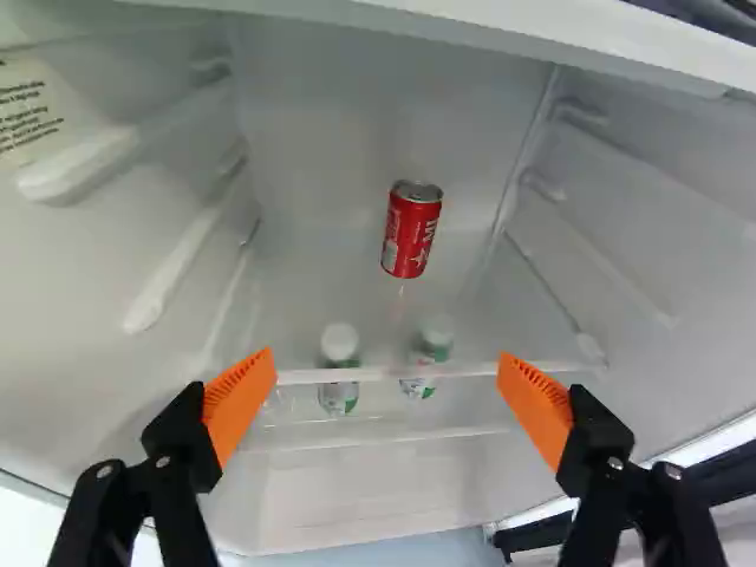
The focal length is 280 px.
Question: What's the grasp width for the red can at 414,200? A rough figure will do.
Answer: approx. 5 cm

